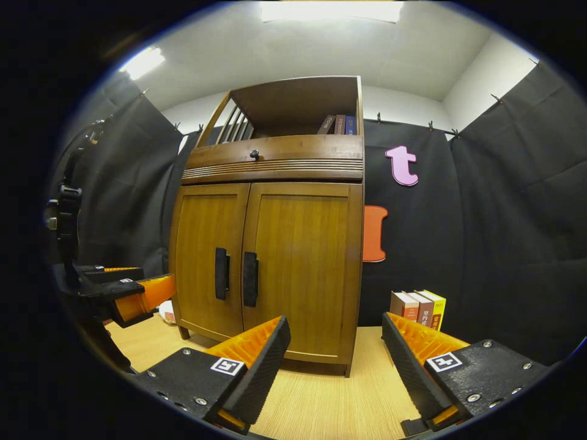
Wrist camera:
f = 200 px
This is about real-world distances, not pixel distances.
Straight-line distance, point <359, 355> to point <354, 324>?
305 mm

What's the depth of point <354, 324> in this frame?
381 mm

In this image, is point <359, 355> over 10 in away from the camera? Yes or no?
yes

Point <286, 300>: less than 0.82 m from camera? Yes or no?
yes

